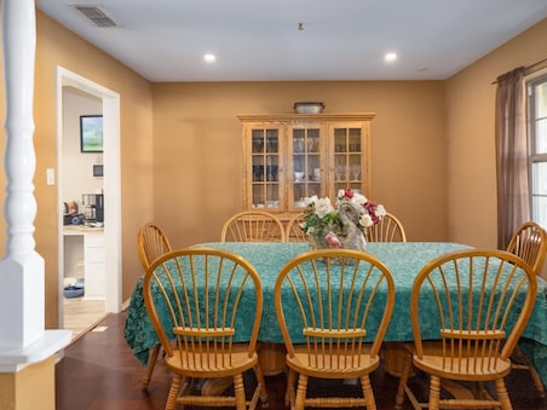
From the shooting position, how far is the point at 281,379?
2.54 meters

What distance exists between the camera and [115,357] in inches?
118

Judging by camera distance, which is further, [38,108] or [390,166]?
[390,166]

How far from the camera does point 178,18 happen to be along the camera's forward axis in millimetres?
2983

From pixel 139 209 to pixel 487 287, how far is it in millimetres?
3688

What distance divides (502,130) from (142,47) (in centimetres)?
317

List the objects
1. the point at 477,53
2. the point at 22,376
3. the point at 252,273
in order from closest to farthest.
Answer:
the point at 22,376
the point at 252,273
the point at 477,53

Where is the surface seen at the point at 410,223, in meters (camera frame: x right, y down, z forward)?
(1.64, 0.22, 4.73)

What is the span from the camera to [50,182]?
9.98ft

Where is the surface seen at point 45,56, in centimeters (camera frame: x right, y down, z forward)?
(-157, -104, 298)

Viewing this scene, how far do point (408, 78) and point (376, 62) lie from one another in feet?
2.58

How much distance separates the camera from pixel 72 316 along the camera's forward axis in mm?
3995

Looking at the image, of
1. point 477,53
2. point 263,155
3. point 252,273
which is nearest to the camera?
point 252,273

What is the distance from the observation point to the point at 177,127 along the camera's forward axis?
4.89m

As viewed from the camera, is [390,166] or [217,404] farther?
[390,166]

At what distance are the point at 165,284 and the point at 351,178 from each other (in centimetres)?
278

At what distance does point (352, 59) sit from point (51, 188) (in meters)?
2.80

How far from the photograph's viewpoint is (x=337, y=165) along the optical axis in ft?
14.4

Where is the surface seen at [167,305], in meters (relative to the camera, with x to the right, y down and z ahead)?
(-0.49, 0.47, 1.97)

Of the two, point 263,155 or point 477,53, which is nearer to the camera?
point 477,53

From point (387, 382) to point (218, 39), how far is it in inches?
112

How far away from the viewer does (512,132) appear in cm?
314

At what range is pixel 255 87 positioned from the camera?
4.78 metres
